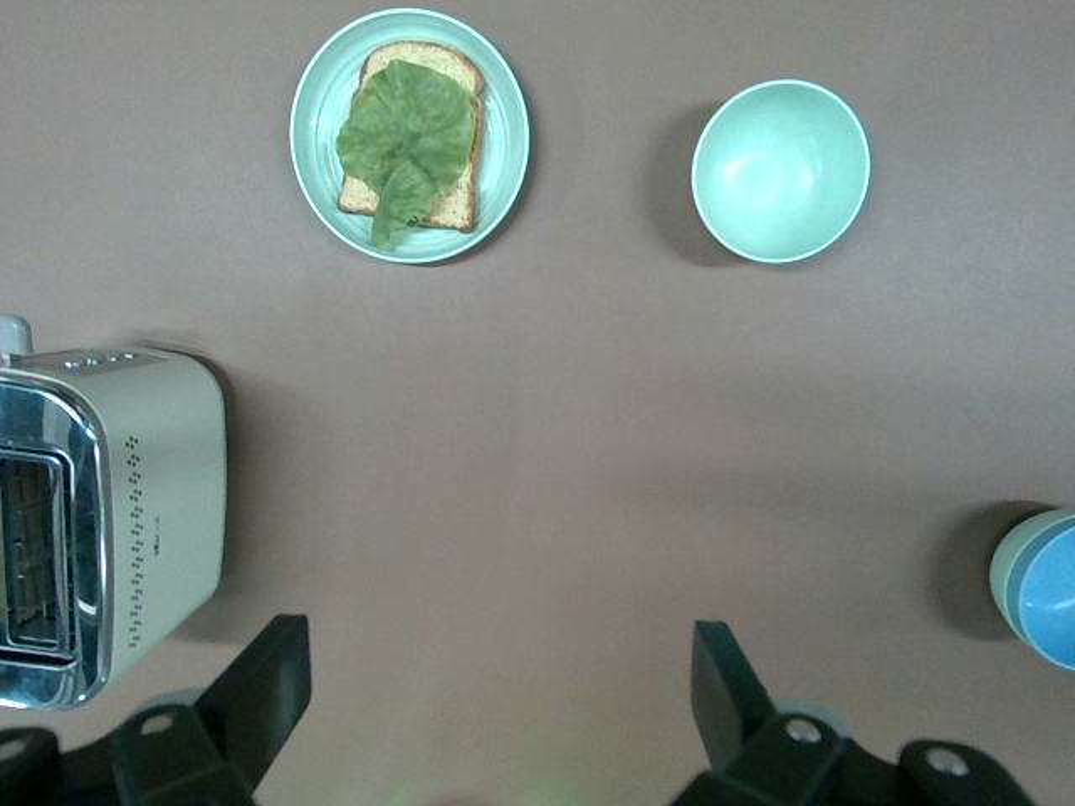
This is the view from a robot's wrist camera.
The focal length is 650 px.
<question>Determine whether the green bowl at (781,155) is narrower than 20 cm. Reply YES or NO.</question>
<answer>YES</answer>
<question>Estimate depth: the green bowl at (781,155).</question>
<answer>Approximately 53.6 cm</answer>
